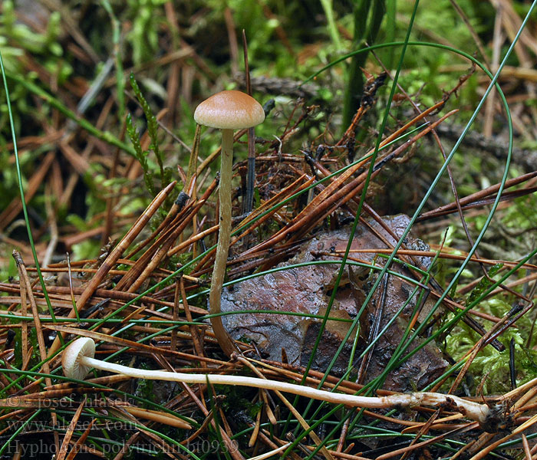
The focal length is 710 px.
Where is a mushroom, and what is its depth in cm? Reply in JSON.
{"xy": [86, 362], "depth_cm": 15.8}
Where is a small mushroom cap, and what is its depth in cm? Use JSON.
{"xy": [229, 111], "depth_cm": 14.5}
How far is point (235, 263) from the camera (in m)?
0.19
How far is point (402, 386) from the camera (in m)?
0.17
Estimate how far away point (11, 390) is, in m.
0.17
